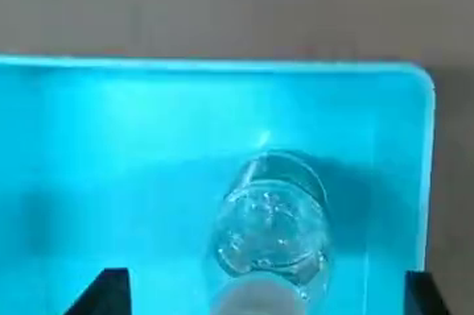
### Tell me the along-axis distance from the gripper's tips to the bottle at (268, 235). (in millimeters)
50 millimetres

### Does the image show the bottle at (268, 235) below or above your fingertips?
above

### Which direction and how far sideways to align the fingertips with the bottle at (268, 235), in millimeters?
4 millimetres to the left

